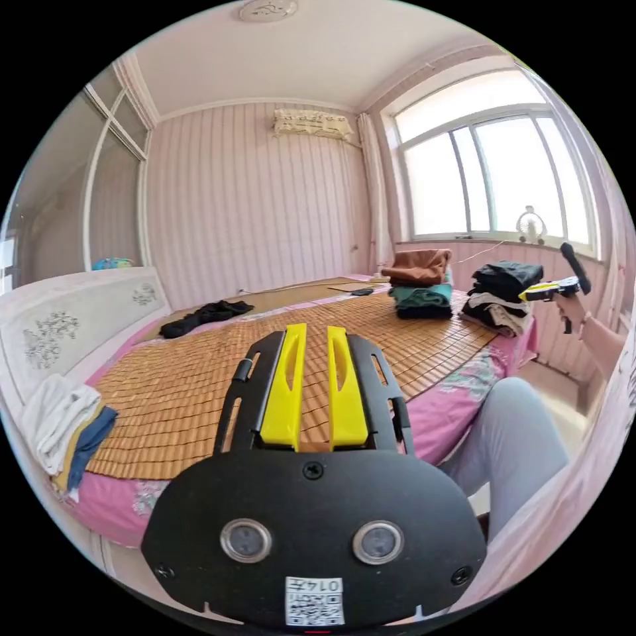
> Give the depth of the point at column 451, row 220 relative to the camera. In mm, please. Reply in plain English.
From the viewpoint of this photo, the point at column 451, row 220 is 1669 millimetres away.
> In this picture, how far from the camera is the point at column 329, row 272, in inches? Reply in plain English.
The z-distance from the camera to the point at column 329, row 272 is 99.4 inches.
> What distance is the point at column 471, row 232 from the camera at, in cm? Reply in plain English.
The point at column 471, row 232 is at a depth of 145.8 centimetres.
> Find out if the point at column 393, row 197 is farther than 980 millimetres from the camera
yes
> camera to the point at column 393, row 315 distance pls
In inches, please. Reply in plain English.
The point at column 393, row 315 sits 35.2 inches from the camera.
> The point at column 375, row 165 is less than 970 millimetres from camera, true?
no
